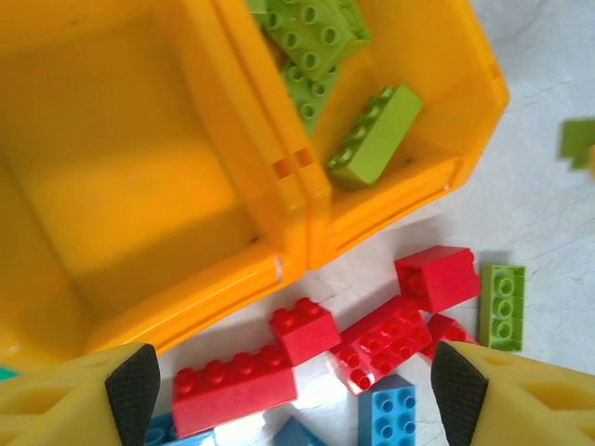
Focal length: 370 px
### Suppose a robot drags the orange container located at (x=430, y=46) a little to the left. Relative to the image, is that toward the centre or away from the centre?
Toward the centre

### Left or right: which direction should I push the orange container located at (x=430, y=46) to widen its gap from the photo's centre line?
Right

